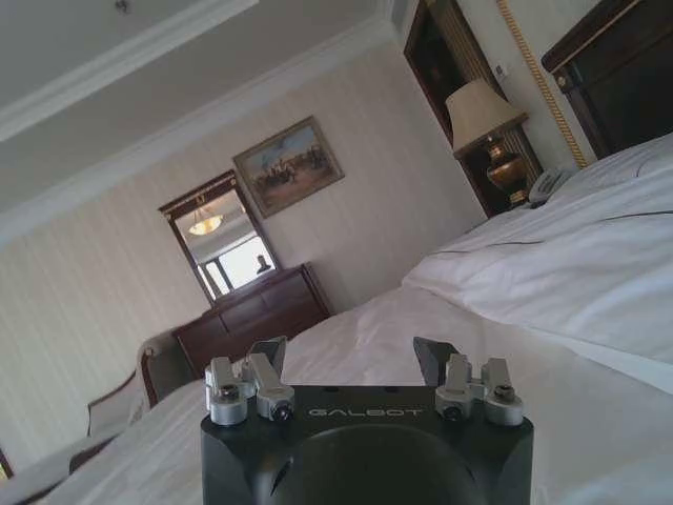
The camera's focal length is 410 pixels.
Determine whether the spot at (589, 457) is positioned at a distance of less than 10 cm from the camera.
1) Yes 2) No
2
What distance separates the spot at (75, 270) from the camera?
1) 353 cm 2) 508 cm
1
Depth to the spot at (375, 266), please.
1) 83 cm 2) 349 cm 3) 170 cm 4) 40 cm
2
What distance separates the spot at (607, 254) from the camera?
1) 27 cm 2) 49 cm 3) 90 cm 4) 163 cm
2
How far is it from the spot at (190, 339) over to the spot at (589, 457)?
1) 165 cm 2) 1082 cm 3) 578 cm 4) 309 cm
4
